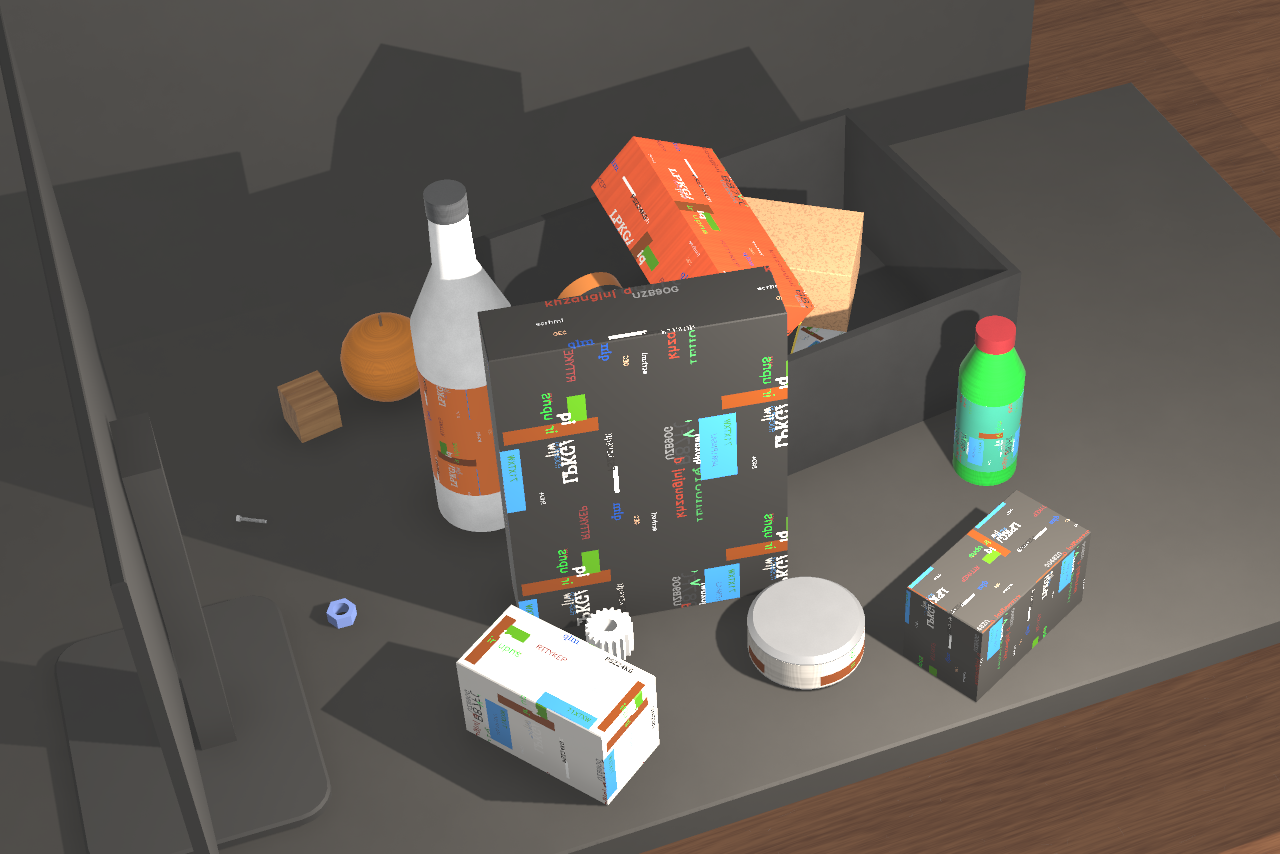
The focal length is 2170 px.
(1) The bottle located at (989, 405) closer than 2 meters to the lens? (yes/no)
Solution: Yes.
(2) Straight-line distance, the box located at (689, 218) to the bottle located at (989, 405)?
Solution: About 0.27 meters apart.
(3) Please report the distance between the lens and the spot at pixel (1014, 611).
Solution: 1.52 meters.
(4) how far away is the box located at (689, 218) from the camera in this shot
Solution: I'd say 1.65 meters.
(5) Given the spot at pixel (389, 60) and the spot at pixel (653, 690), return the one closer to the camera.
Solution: That's the spot at pixel (653, 690).
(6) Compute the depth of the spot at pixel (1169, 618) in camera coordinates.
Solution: Around 1.59 meters.
